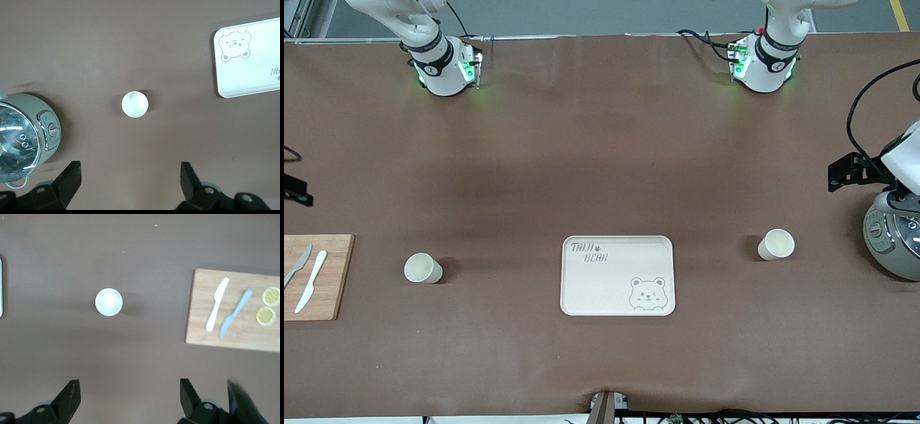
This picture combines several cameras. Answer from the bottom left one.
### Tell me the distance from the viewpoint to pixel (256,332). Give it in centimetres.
54.5 cm.

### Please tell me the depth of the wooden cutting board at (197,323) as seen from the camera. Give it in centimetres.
54.2 cm.

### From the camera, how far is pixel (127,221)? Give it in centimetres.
51.2 cm.

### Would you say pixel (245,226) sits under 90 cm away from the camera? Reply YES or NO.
YES.

